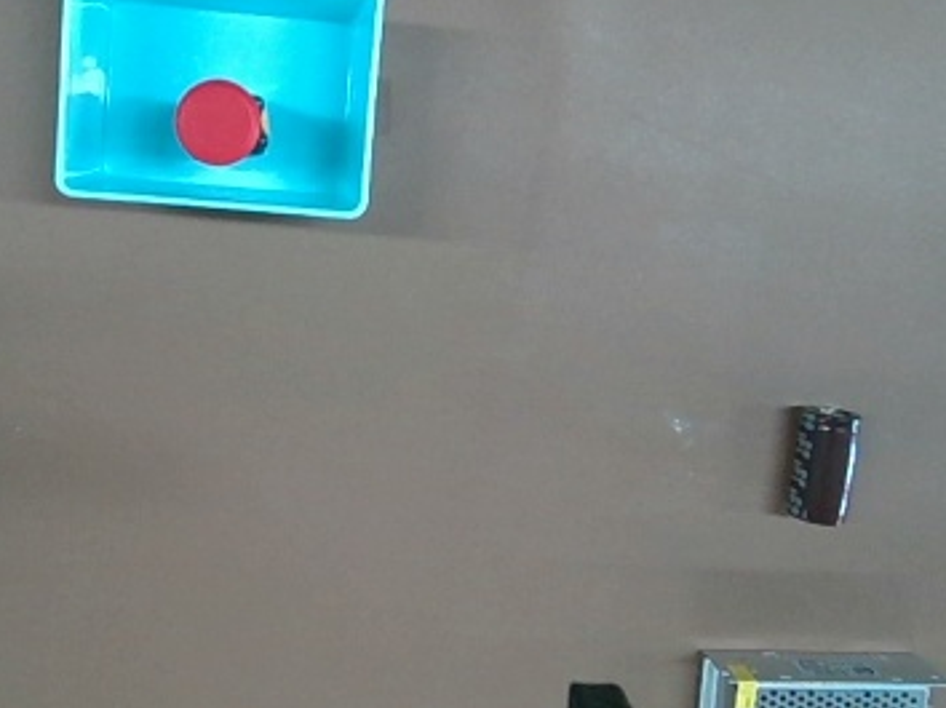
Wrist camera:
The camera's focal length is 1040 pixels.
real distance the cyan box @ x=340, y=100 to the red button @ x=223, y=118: 10 centimetres
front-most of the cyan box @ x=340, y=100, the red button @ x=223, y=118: the red button
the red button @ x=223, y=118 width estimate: 4 centimetres
